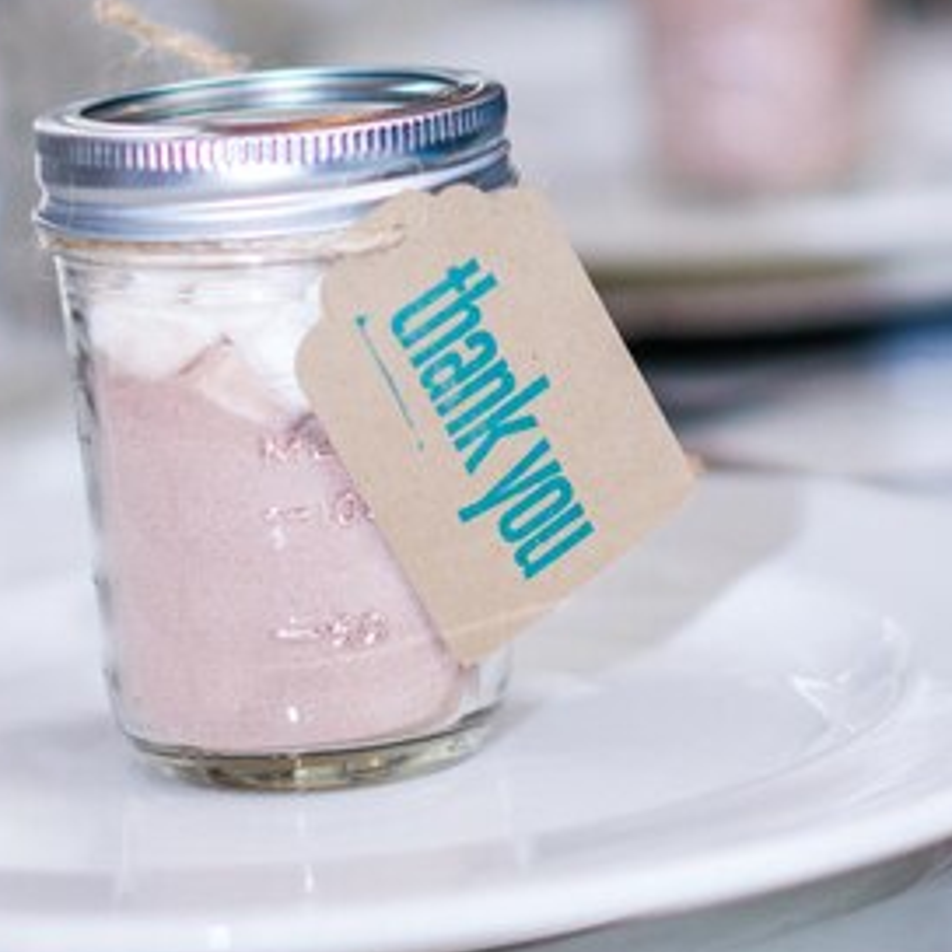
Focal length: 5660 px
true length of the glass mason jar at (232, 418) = 10.1 centimeters
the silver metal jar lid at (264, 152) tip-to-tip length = 6.6 centimeters
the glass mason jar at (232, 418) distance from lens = 80.3 centimeters
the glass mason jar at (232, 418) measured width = 7.1 centimeters
